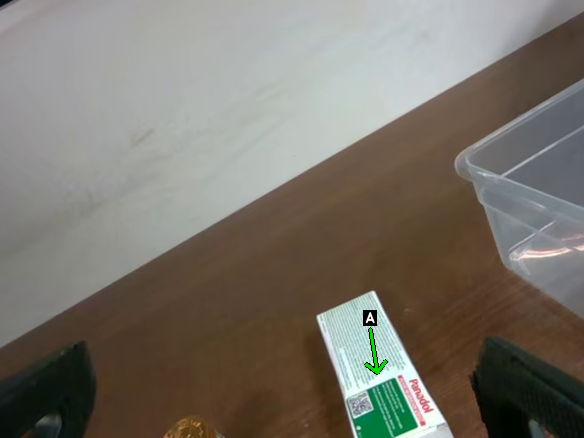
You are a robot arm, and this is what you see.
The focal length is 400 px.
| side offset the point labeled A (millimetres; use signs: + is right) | 57 |
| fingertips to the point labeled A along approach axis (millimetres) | 112 |
